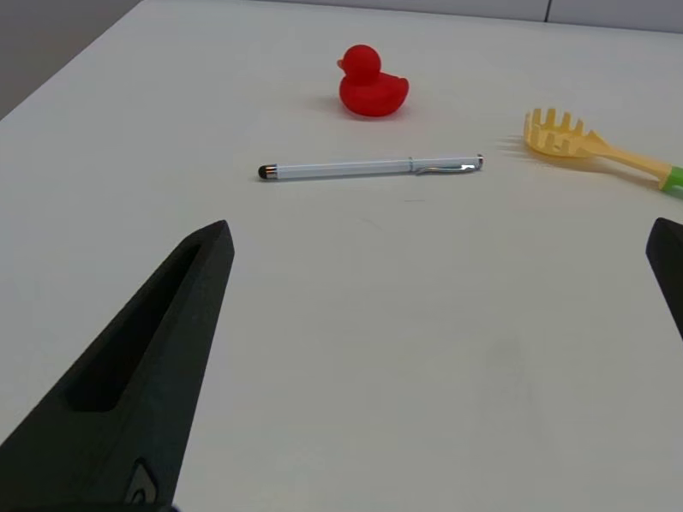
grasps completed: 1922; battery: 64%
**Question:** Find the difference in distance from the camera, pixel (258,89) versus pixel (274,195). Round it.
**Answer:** With pixel (274,195) set to zero depth, pixel (258,89) sits at 0.11 m.

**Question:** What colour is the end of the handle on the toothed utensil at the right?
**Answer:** The visible end of its handle is green.

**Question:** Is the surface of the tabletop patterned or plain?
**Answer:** The tabletop is plain, with only a few faint marks.

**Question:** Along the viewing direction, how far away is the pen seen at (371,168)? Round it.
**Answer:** The depth of the pen seen at (371,168) is 0.34 m.

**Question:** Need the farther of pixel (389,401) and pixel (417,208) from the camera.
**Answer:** Of pixel (389,401) and pixel (417,208), the one sitting further away is pixel (417,208).

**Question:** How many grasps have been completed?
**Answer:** 1922 grasps have been completed.

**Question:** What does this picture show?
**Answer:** A red toy duck, a white pen with a dark rounded tip and a yellow toy pasta server lie on a white table, seen between two black gripper fingers.

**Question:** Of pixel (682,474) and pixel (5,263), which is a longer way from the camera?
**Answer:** When pixel (682,474) and pixel (5,263) are compared by camera distance, the farther is pixel (5,263).

